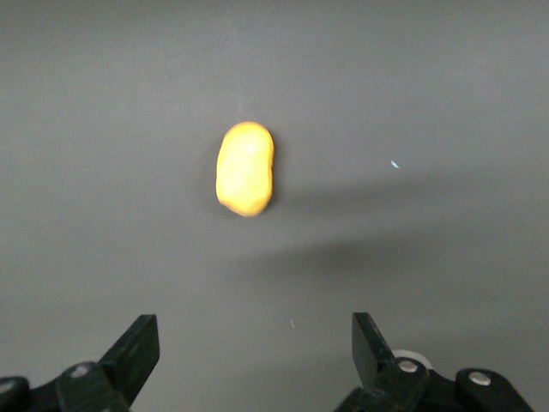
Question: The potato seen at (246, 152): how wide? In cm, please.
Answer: 5.3

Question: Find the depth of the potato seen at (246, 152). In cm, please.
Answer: 31.6

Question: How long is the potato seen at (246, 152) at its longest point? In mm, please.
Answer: 92

